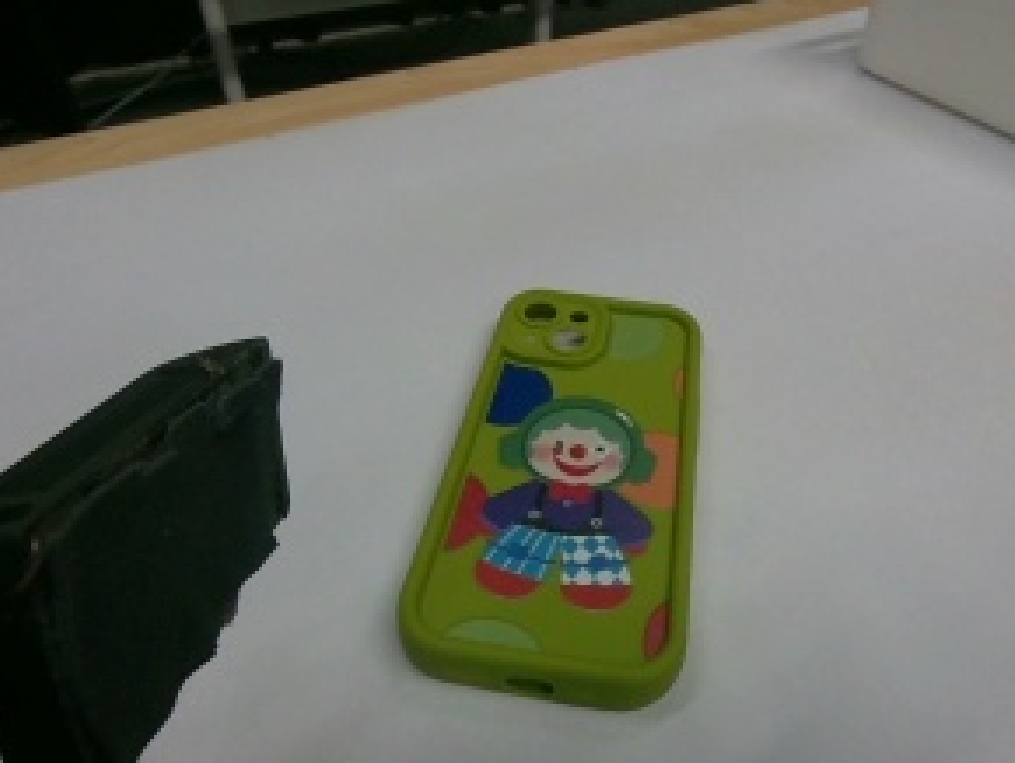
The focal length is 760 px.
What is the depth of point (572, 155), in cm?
40.7
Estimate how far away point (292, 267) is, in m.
0.322
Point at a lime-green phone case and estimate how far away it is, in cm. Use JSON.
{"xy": [544, 607], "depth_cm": 19.8}
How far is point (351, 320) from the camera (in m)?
0.299
